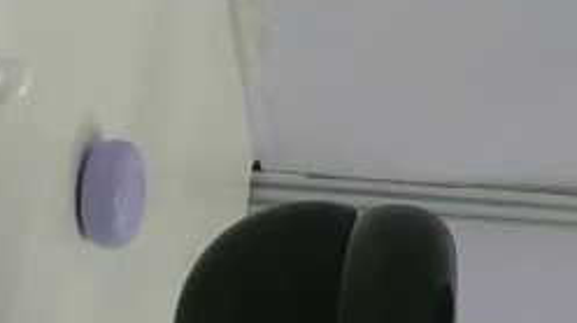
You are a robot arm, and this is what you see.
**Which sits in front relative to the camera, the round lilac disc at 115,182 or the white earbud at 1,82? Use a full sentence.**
Between the round lilac disc at 115,182 and the white earbud at 1,82, the one that comes first in depth is the white earbud.

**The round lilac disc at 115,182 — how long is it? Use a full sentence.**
In real life, the round lilac disc at 115,182 is about 4.7cm long.

